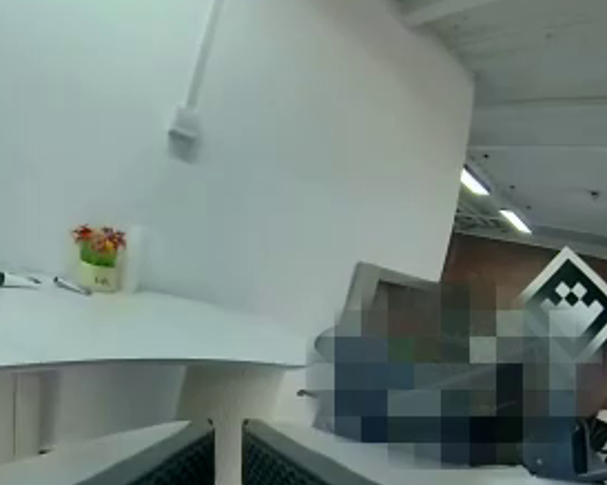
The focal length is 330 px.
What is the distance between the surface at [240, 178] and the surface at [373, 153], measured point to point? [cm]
75.6 centimeters.

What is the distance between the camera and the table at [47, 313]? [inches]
22.9 inches.

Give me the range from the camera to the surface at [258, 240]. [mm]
1304 millimeters.

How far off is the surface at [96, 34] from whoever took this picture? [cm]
82.2 centimeters.

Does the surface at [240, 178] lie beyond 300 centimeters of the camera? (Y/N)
N.

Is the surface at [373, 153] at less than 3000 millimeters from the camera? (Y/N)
Y.

